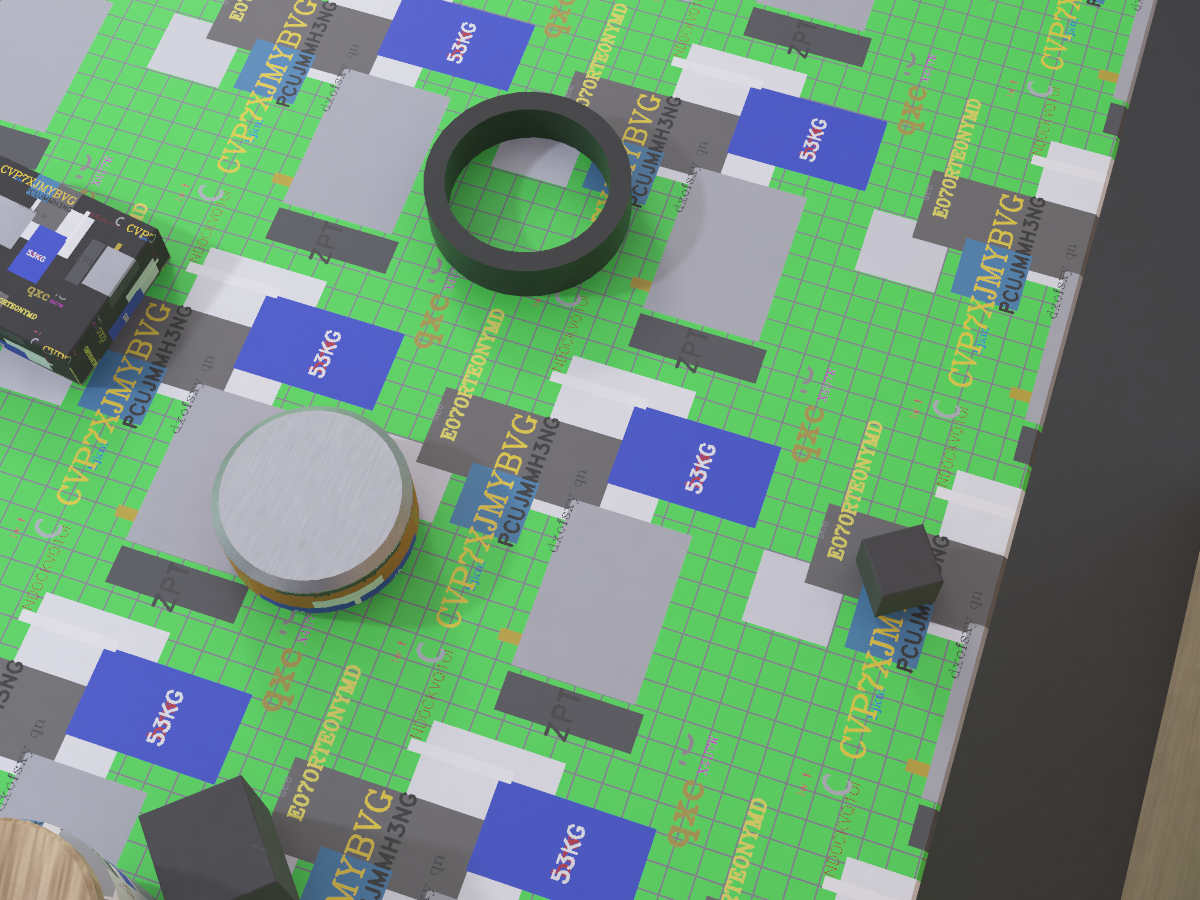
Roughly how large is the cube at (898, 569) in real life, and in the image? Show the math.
True size ≈ 3.3 cm
Opposite edges: (887, 533), (911, 607)
Size in the image = √((911 - 887)² + (607 - 533)²) = 78 px
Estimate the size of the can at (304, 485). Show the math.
True size ≈ 8.8 cm
Opposite edges: (270, 417), (362, 601)
Size in the image = √((362 - 270)² + (601 - 417)²) = 206 px
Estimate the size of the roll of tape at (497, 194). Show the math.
True size ≈ 9.4 cm
Opposite edges: (424, 194), (631, 194)
Size in the image = 631 - 424 = 207 px
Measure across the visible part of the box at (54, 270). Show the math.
True size ≈ 7.8 cm
Opposite edges: (16, 353), (89, 197)
Size in the image = √((89 - 16)² + (353 - 197)²) = 172 px
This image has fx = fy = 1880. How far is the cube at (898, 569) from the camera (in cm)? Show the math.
Distance = focal length · true size / size in the image = 1880 · 3.3 / 78 = 79.5 cm
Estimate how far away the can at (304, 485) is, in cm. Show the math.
Distance = focal length · true size / size in the image = 1880 · 8.8 / 206 = 80.3 cm
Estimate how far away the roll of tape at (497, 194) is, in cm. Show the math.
Distance = focal length · true size / size in the image = 1880 · 9.4 / 207 = 85.4 cm
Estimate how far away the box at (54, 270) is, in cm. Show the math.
Distance = focal length · true size / size in the image = 1880 · 7.8 / 172 = 85.3 cm
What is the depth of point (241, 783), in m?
0.713
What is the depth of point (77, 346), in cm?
82.7
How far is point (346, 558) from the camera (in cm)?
77.7
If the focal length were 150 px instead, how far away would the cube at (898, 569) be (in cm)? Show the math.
Distance = focal length · true size / size in the image = 150 · 3.3 / 78 = 6.3 cm
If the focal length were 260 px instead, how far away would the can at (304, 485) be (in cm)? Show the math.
Distance = focal length · true size / size in the image = 260 · 8.8 / 206 = 11.1 cm
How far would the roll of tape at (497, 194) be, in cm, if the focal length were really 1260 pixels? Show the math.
Distance = focal length · true size / size in the image = 1260 · 9.4 / 207 = 57.2 cm
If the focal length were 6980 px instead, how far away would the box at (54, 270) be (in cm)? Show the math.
Distance = focal length · true size / size in the image = 6980 · 7.8 / 172 = 316.5 cm
